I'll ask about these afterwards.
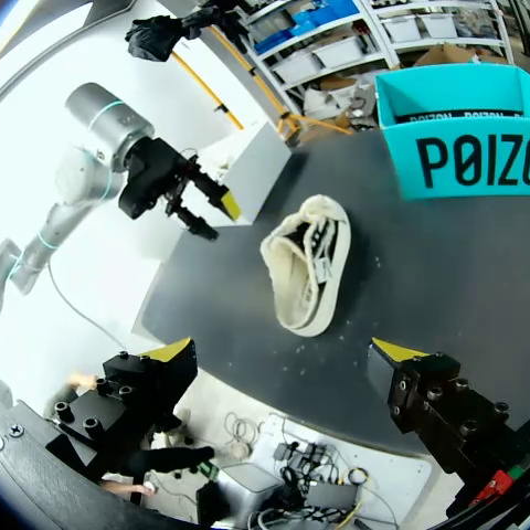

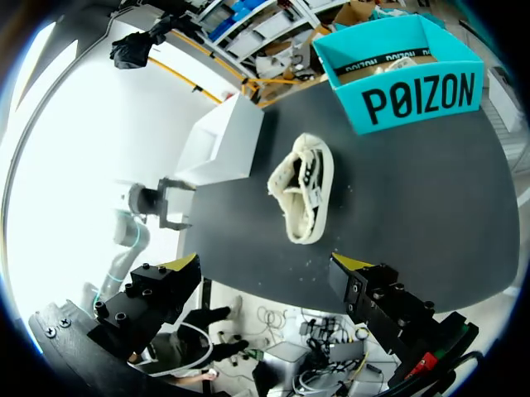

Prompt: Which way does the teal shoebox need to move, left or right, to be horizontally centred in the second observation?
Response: left

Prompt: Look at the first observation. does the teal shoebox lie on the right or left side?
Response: right

